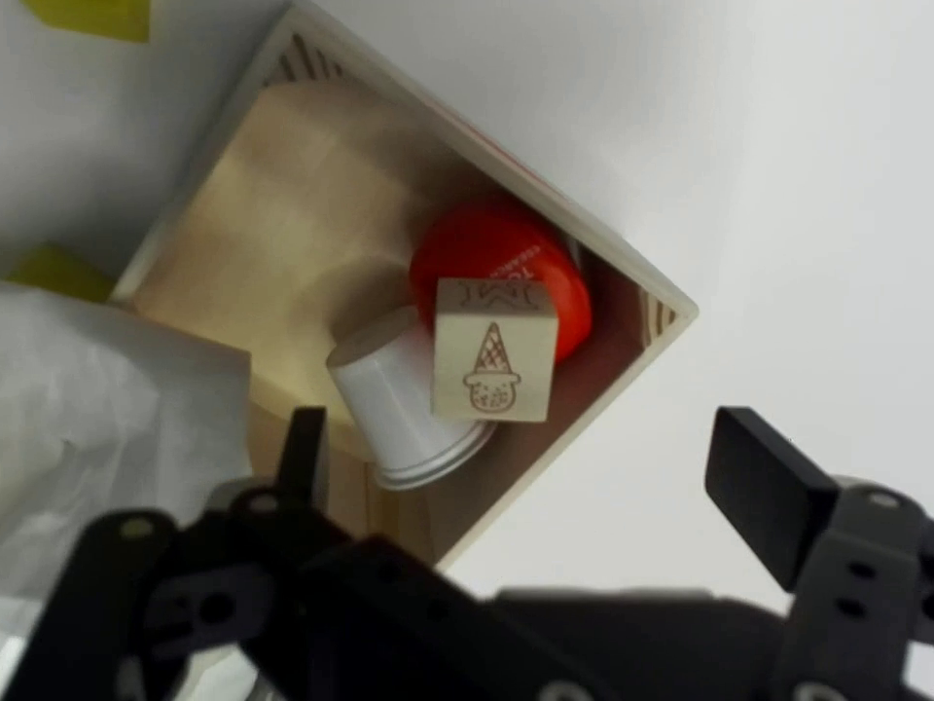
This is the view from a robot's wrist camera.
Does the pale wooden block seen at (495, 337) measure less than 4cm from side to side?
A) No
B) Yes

B

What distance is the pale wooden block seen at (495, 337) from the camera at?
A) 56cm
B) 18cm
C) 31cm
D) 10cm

B

